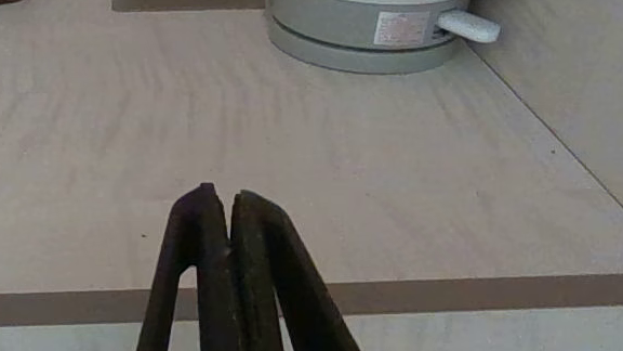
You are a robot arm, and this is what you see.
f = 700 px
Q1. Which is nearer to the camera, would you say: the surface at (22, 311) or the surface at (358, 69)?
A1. the surface at (22, 311)

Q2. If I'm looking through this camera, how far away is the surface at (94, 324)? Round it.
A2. about 26 centimetres

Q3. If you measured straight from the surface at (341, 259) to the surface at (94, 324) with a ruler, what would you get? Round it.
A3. about 11 centimetres

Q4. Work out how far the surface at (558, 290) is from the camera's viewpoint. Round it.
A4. about 31 centimetres

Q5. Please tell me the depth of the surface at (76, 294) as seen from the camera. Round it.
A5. about 26 centimetres

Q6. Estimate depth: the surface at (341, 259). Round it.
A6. about 30 centimetres

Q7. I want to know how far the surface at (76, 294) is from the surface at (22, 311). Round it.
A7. about 2 centimetres

